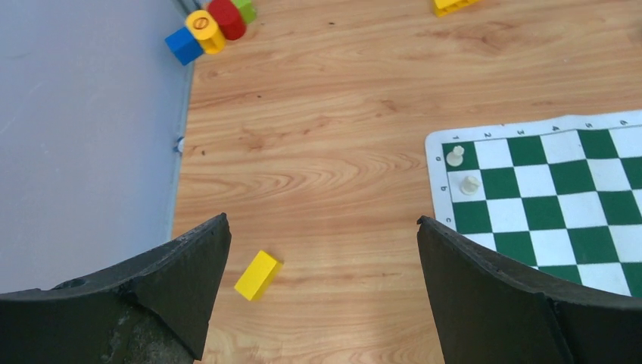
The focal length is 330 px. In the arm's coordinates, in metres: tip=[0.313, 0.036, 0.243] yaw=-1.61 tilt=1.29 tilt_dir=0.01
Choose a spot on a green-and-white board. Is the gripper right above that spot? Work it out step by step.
Green-and-white board: at (551, 210)
Spot straight below the gripper: (363, 281)
Offset right in the image ~ 0.205 m
Offset up in the image ~ 0.069 m
Image right, in the arm's axes = (cos(yaw), sin(yaw)) = (cos(-1.61), sin(-1.61)) = (-0.039, -0.999)
Image up, in the arm's axes = (-sin(yaw), cos(yaw)) = (0.999, -0.039)
Move = offset right * image right + offset up * image up = 0.205 * (-0.039, -0.999) + 0.069 * (0.999, -0.039) = (0.061, -0.207) m
Target = tip + move = (0.313, 0.036) + (0.061, -0.207) = (0.374, -0.171) m
Length of the move = sqrt(0.061**2 + (-0.207)**2) = 0.216 m
Lined up (within 0.02 m)? 0.216 >= 0.02, so no
